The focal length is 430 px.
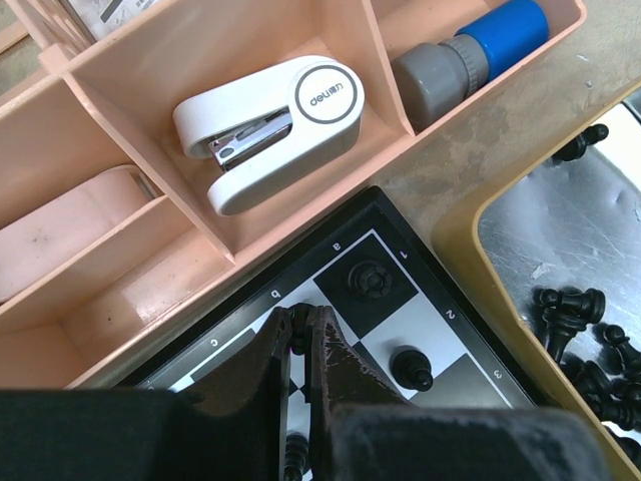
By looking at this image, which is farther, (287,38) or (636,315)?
(636,315)

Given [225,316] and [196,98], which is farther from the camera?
[225,316]

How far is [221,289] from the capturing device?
0.568 ft

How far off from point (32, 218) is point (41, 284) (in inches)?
1.05

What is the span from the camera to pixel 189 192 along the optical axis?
150 millimetres

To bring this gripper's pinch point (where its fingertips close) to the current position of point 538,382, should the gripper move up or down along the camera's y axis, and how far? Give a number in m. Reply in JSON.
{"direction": "down", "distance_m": 0.030}

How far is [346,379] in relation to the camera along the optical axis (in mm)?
83

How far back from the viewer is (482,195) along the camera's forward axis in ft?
0.53

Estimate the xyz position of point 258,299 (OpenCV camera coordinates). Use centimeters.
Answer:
(-2.5, 2.4, 17.6)

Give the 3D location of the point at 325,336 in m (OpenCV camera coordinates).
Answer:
(0.001, 0.025, 0.113)

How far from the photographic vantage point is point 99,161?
151 mm

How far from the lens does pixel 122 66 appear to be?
0.12 m

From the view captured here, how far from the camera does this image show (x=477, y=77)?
17.2cm

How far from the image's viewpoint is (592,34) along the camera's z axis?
0.20 meters

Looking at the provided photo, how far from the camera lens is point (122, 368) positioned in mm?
174

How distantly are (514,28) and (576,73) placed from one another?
0.174 feet

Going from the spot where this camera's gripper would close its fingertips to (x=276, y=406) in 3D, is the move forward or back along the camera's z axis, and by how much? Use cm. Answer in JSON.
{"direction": "back", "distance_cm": 5.2}

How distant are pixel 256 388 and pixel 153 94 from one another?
102mm

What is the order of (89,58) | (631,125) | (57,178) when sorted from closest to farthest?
1. (89,58)
2. (57,178)
3. (631,125)

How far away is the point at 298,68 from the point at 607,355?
7.06 inches

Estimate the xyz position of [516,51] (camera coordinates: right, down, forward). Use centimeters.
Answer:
(7.9, -7.6, 17.2)

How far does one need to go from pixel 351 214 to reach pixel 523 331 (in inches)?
3.07

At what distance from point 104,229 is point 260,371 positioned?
0.09 meters

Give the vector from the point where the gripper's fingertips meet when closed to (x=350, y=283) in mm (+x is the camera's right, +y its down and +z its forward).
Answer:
(17, -9, 28)

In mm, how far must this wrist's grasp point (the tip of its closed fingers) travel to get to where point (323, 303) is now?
28

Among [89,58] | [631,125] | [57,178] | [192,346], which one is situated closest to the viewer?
[89,58]
